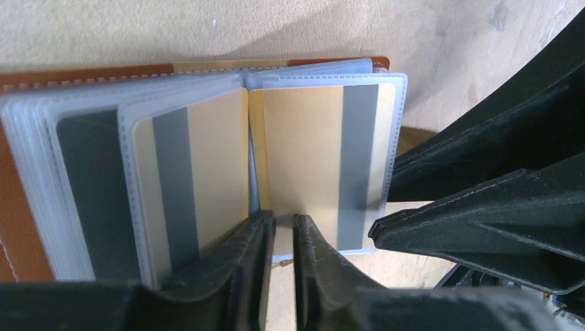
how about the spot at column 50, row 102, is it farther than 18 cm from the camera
No.
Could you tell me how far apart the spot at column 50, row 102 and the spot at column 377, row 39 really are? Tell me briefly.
Around 14.3 cm.
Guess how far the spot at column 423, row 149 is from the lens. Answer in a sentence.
I'd say 13.8 cm.
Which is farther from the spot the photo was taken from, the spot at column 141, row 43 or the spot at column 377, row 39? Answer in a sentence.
The spot at column 377, row 39 is deeper.
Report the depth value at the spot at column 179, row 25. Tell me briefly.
Around 10.8 cm.
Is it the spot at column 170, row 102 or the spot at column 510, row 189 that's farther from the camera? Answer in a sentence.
The spot at column 510, row 189 is the farther one.
